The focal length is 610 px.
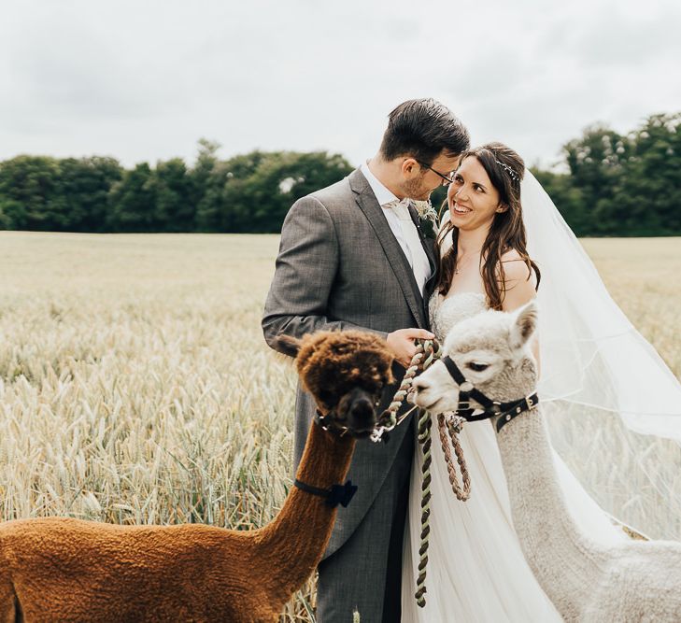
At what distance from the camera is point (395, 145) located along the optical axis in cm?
273

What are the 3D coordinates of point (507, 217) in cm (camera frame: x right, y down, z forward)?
(83, -47, 301)

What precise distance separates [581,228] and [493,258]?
51469 millimetres

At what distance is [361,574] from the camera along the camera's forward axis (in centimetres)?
261

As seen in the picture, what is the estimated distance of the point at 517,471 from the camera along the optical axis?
213 cm

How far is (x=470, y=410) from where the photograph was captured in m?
2.17

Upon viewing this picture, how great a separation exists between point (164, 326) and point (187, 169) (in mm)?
54114

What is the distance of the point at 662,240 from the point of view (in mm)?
42438

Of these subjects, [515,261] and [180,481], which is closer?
[515,261]

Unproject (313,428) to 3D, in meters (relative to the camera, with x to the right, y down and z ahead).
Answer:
(-0.08, 0.35, 1.84)

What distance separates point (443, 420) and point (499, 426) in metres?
0.40

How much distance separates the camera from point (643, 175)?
51156 millimetres

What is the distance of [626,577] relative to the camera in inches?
74.2

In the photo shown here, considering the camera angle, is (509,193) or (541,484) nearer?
(541,484)

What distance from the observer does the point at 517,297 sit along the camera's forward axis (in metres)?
2.72

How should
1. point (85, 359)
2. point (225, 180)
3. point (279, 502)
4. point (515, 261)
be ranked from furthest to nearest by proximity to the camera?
point (225, 180), point (85, 359), point (279, 502), point (515, 261)

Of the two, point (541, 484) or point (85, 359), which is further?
point (85, 359)

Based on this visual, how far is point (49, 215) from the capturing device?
152 feet

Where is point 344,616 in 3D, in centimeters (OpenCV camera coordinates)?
(2, 131, 261)

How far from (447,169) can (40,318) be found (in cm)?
746

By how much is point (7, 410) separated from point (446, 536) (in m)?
2.92

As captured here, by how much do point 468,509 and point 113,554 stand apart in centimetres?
165

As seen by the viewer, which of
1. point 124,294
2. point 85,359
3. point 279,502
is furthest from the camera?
point 124,294
